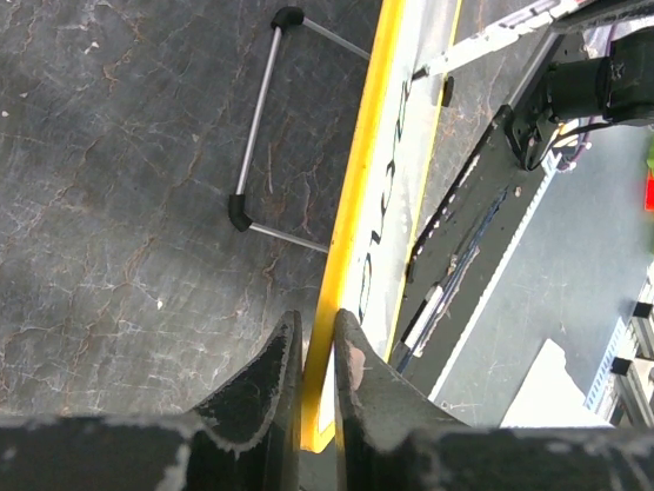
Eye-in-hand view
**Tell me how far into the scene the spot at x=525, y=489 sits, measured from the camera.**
The spot at x=525, y=489 sits about 1.2 in away.

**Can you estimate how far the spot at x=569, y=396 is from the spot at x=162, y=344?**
23.9 in

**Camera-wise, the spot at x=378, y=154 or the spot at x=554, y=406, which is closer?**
The spot at x=378, y=154 is nearer.

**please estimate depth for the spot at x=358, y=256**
It's about 5.9 in away.

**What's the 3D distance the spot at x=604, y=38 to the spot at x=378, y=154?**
Around 26.4 in.

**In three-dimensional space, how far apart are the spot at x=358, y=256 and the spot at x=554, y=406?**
Best guess: 25.2 in.

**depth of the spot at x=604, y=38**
26.4 in, roughly.

